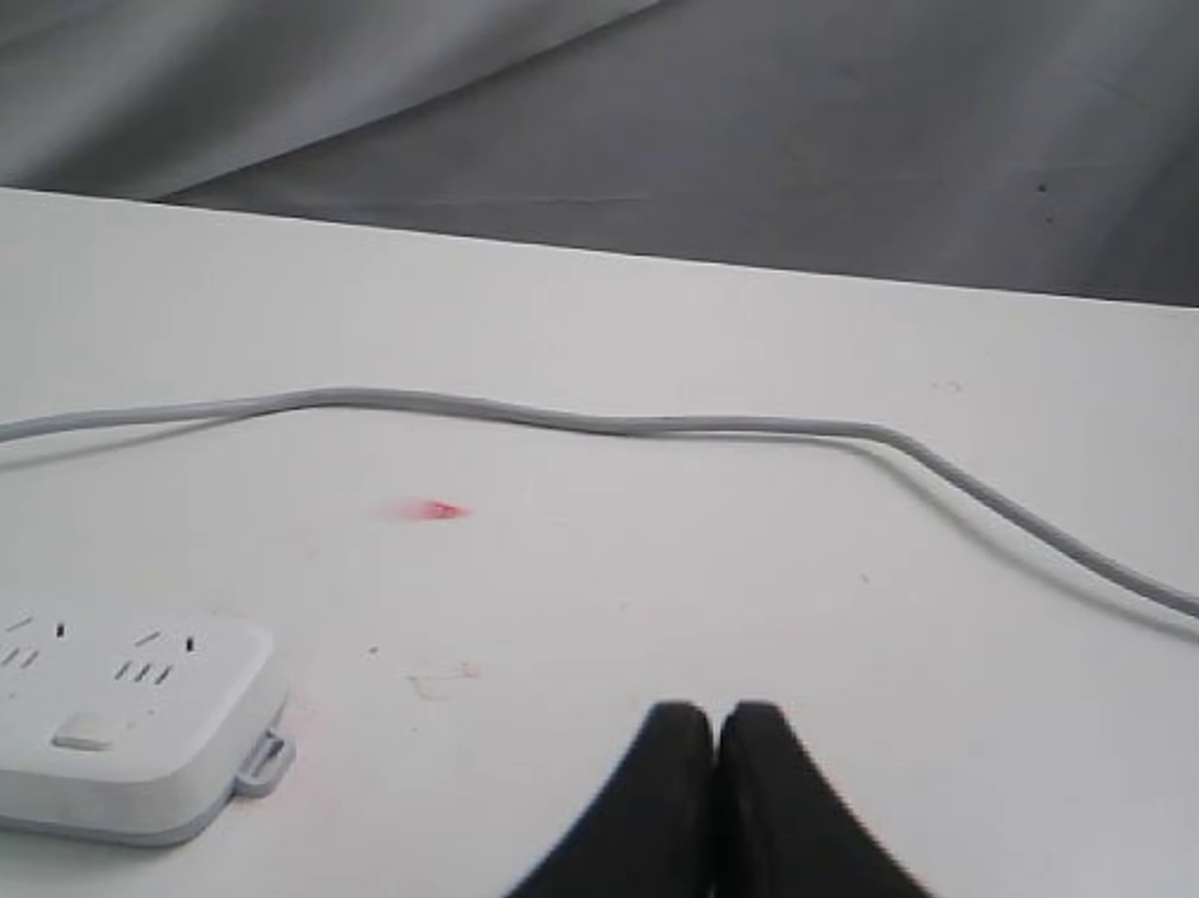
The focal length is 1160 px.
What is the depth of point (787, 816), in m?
0.092
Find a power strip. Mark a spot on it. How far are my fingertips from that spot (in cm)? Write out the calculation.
Where the fingertips would meet: pixel (713, 850), depth ≈ 12.0 cm
Power strip: pixel (103, 723), depth ≈ 33.1 cm
Forward = object depth - fingertip depth = 33.1 - 12.0 = 21.1 cm
Right of the fingertips ≈ -16.9 cm
Down from the fingertips ≈ 2.3 cm
Straight-line distance = √(forward² + right² + down²) = √(21.1² + (-16.9)² + 2.3²) = 27.1 cm
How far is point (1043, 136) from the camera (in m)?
1.163
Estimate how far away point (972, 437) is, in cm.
53.9
